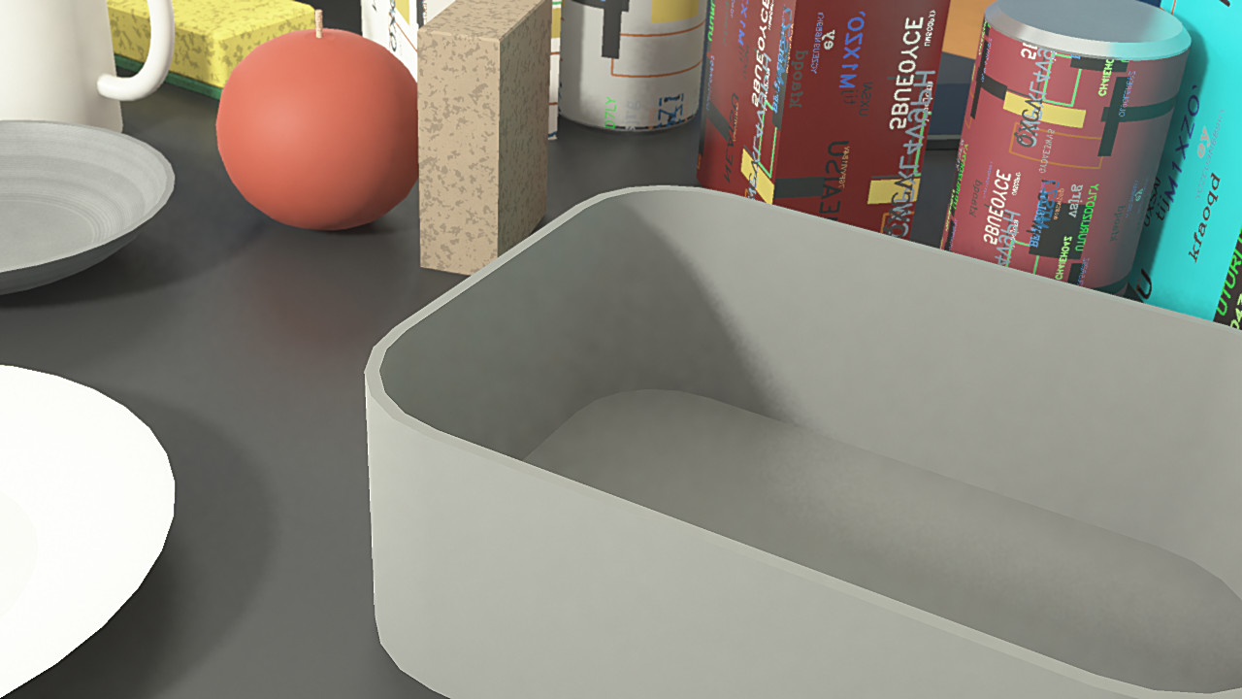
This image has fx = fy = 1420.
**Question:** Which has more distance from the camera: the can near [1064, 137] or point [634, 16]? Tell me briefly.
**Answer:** It would be point [634, 16].

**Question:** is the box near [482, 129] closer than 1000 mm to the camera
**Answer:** yes

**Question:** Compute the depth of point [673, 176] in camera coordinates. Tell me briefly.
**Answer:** Roughly 648 mm.

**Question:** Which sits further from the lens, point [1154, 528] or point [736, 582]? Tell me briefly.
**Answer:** Point [1154, 528] is more distant.

